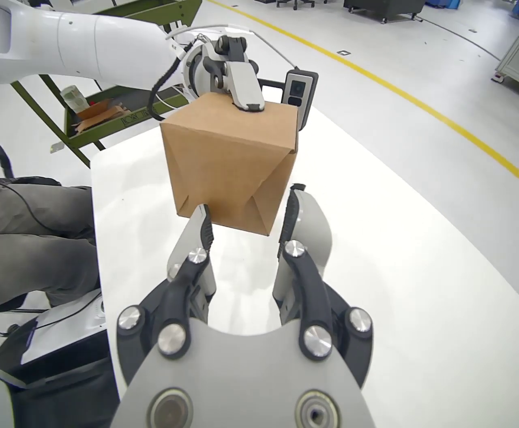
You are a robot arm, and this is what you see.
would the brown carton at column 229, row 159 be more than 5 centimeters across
yep
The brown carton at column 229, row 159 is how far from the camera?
approximately 12.2 centimeters
